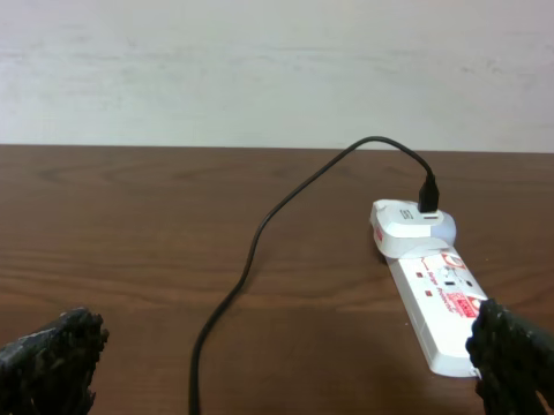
Please report the distance between the lens and the spot at (414, 76). Give it in inches. Tell me briefly.
Answer: 22.2 inches from the camera.
Using depth, how far is the spot at (549, 70) from the spot at (329, 187)? Give it in inches. Tell me briefly.
Answer: Around 15.4 inches, point to point.
Looking at this photo, what's the depth of the spot at (57, 42)? Give it in inches. Tell me briefly.
Answer: Close to 21.0 inches.
How far is the spot at (450, 51) from the spot at (202, 272)? Give it in inches. Tell me briefly.
Answer: Around 18.7 inches.
Which of these is closer to the viewer: the spot at (329, 187) or the spot at (317, 126)? Tell me briefly.
Answer: It looks like the spot at (329, 187) is nearer.
For the spot at (450, 51) and the spot at (202, 272), whose distance to the camera is larger? Tell me briefly.
Answer: I think the spot at (450, 51).
How far do you reckon the spot at (414, 76) is from the spot at (317, 126)? Give it in inches. Tell me briefly.
Answer: Just about 6.4 inches.
